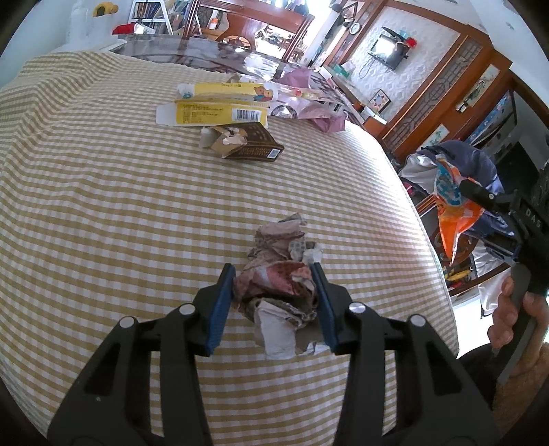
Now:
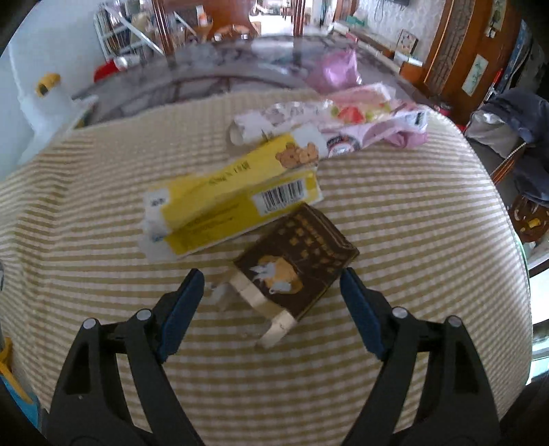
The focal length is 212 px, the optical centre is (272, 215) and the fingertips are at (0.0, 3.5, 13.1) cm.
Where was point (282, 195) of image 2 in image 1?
[247, 115]
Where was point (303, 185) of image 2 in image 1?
[259, 114]
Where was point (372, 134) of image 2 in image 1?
[305, 111]
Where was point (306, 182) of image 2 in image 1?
[261, 114]
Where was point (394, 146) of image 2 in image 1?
[319, 129]
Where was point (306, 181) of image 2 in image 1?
[261, 113]
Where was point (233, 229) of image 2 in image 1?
[215, 120]
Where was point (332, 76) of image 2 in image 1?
[293, 80]
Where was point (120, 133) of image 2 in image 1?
[145, 68]
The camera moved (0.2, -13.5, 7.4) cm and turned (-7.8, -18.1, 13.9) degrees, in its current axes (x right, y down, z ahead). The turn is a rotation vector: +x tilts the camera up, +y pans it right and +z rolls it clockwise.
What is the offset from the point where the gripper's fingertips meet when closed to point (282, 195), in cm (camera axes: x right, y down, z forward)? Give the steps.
In image 1: (247, 115)
Lens distortion: too large to triangulate
Depth by eye ≈ 14.5 cm
Right of the camera = (x − centre x) × depth ÷ focal length = (282 − 272) × 14.5 ÷ 212 = 0.7 cm
Down from the camera = (y − centre y) × depth ÷ focal length = (195 − 215) × 14.5 ÷ 212 = -1.4 cm
From the fingertips = (right, down, depth) − fingertips = (0.7, -1.4, 14.5) − (0.0, 3.5, 13.1) = (0.7, -4.9, 1.4) cm
If I closed now, would that point be between the fingertips? no
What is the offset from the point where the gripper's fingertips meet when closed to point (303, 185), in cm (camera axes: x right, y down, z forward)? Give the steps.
In image 1: (259, 114)
Lens distortion: too large to triangulate
Depth by eye ≈ 14.5 cm
Right of the camera = (x − centre x) × depth ÷ focal length = (303 − 272) × 14.5 ÷ 212 = 2.1 cm
Down from the camera = (y − centre y) × depth ÷ focal length = (185 − 215) × 14.5 ÷ 212 = -2.1 cm
From the fingertips = (right, down, depth) − fingertips = (2.1, -2.1, 14.5) − (0.0, 3.5, 13.1) = (2.1, -5.6, 1.4) cm
If I closed now, would that point be between the fingertips? no
